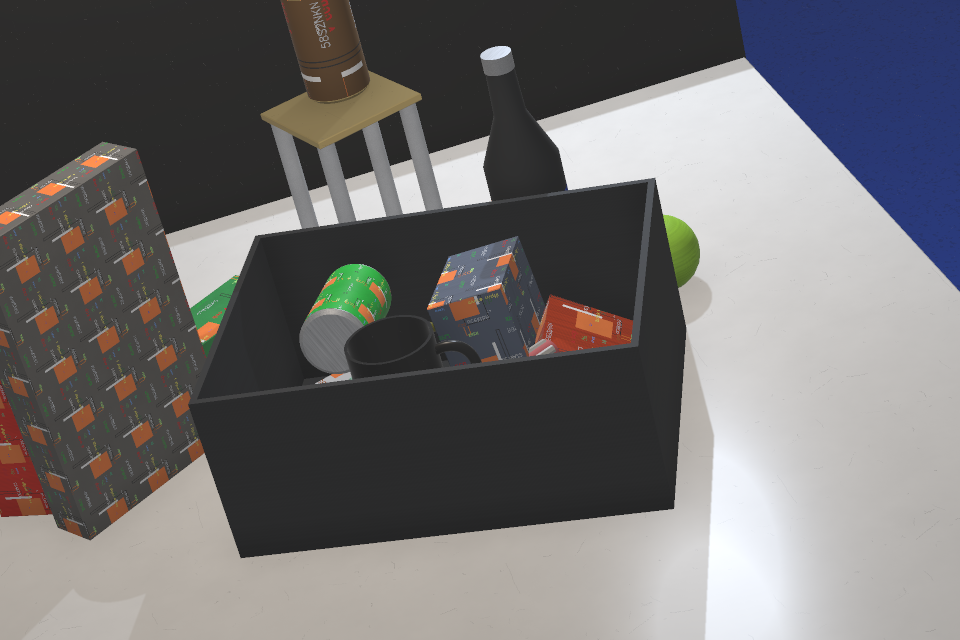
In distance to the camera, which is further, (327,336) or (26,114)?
(26,114)

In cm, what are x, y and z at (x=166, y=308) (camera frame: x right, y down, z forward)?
(-29.9, -1.1, 217.1)

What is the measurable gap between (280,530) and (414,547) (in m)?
0.125

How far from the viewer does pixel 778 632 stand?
5.958 ft

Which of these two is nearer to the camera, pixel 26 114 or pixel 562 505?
pixel 562 505

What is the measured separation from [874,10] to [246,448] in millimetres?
3101

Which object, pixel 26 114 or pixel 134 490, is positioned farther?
pixel 26 114

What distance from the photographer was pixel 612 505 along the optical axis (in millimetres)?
1995

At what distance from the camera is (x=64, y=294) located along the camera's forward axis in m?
2.076

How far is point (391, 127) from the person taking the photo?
8.944 ft

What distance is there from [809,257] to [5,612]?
866mm

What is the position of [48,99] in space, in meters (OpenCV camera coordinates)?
(-0.496, -0.253, 2.615)

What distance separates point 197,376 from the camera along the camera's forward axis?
2217 millimetres

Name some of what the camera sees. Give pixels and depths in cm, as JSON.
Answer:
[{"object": "can", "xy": [343, 315], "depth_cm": 209.1}]

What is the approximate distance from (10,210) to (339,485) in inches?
15.26

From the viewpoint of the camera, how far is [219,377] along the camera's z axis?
206.1 cm

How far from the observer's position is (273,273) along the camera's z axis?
2.256m

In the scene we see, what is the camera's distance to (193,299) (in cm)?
252.8
